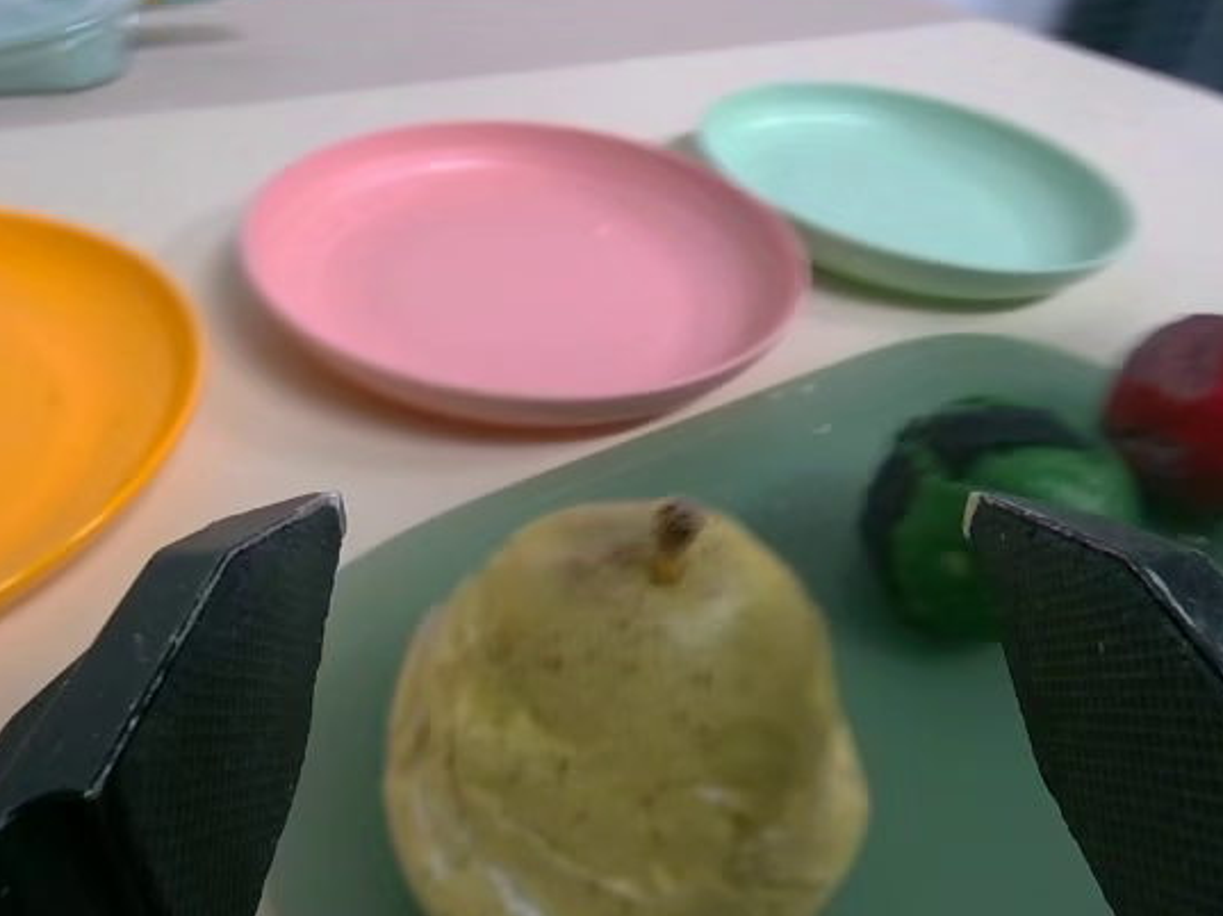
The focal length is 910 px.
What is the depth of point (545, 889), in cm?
11.6
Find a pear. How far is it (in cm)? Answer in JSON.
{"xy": [629, 800], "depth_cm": 11.1}
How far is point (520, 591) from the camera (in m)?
0.125
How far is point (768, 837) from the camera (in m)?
0.115
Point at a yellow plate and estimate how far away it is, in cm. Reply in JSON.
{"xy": [26, 356], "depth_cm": 26.9}
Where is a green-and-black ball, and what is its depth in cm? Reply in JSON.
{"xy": [978, 443], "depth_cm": 19.6}
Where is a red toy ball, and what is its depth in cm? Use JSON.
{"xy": [1205, 406], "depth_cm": 23.4}
